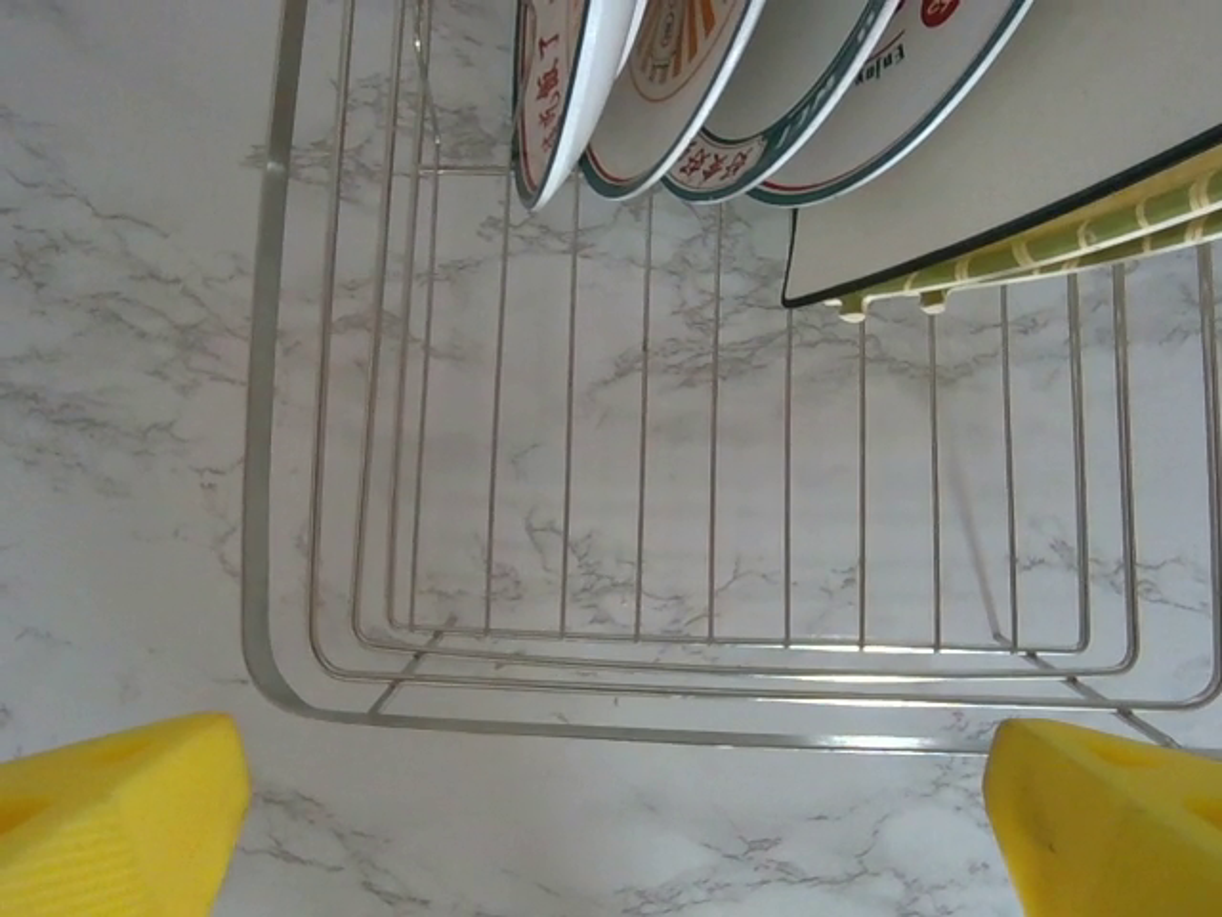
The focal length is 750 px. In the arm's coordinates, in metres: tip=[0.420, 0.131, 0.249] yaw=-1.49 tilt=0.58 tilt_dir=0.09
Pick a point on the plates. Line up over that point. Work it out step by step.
Plates: at (659, 75)
Where the gripper would land: (620, 631)
Error right in the image: about 0.014 m
Error up in the image: about 0.205 m
Image right, in the arm's axes = (cos(yaw), sin(yaw)) = (cos(-1.49), sin(-1.49)) = (0.081, -0.997)
Image up, in the arm's axes = (-sin(yaw), cos(yaw)) = (0.997, 0.081)
Move = error right * image right + error up * image up = 0.014 * (0.081, -0.997) + 0.205 * (0.997, 0.081) = (0.206, 0.003) m
Goal = tip + move = (0.420, 0.131) + (0.206, 0.003) = (0.626, 0.134) m
Length of the move = sqrt(0.206^2 + 0.003^2) = 0.206 m
Already lined up (within 0.02 m)? 0.206 >= 0.02, so no
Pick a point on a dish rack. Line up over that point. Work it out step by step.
Dish rack: at (287, 381)
Where the gripper would land: (620, 631)
Error right in the image: about -0.151 m
Error up in the image: about 0.109 m
Image right, in the arm's axes = (cos(yaw), sin(yaw)) = (cos(-1.49), sin(-1.49)) = (0.081, -0.997)
Image up, in the arm's axes = (-sin(yaw), cos(yaw)) = (0.997, 0.081)
Move = error right * image right + error up * image up = -0.151 * (0.081, -0.997) + 0.109 * (0.997, 0.081) = (0.096, 0.159) m
Goal = tip + move = (0.420, 0.131) + (0.096, 0.159) = (0.516, 0.290) m
Length of the move = sqrt(0.096^2 + 0.159^2) = 0.186 m
Already lined up (within 0.02 m)? 0.186 >= 0.02, so no
